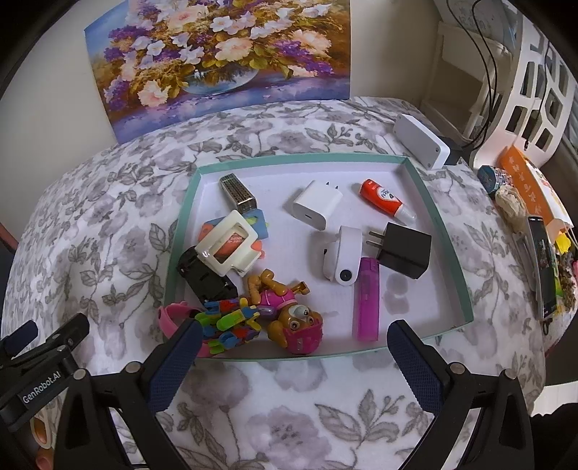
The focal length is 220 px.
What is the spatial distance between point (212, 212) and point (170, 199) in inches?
3.29

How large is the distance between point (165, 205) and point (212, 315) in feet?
0.673

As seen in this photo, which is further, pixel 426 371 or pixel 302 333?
pixel 302 333

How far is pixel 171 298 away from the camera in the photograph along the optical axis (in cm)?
18.7

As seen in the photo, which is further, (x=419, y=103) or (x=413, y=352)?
(x=419, y=103)

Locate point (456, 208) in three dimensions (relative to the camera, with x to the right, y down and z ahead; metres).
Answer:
(0.236, -0.067, 0.252)

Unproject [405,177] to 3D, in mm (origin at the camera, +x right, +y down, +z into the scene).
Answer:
(156, -107, 267)

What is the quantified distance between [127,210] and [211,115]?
0.271 m

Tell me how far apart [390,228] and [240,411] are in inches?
8.77

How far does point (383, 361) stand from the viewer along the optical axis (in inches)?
6.77

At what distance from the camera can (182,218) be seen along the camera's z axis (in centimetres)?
22.3

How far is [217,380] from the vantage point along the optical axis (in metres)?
0.170

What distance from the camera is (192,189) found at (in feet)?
0.811

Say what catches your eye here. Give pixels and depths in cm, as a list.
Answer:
- shallow box (440, 231): 20.9 cm
- vase (224, 82): 34.3 cm

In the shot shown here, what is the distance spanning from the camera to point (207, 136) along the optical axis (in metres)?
0.343

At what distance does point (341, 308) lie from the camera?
19.6 cm

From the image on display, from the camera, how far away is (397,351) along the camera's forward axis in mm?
89

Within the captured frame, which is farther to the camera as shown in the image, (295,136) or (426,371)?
(295,136)
